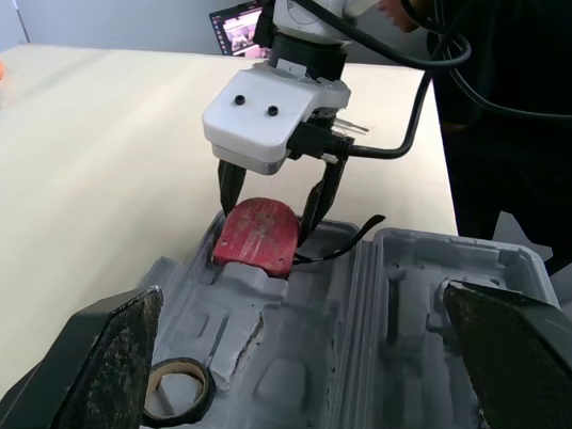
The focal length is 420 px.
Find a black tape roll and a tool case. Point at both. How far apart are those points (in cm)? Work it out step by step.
Black tape roll: pixel (181, 365), depth ≈ 24.2 cm
Tool case: pixel (331, 356), depth ≈ 24.8 cm
Difference across the image ≈ 8.7 cm
Depth difference = 24.8 - 24.2 = 0.6 cm
Total distance = √(difference across the image² + depth difference²) = √(8.7² + 0.6²) = 8.7 cm
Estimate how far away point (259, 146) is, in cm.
21.8
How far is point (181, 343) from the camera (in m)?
0.259
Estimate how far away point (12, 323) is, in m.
0.284
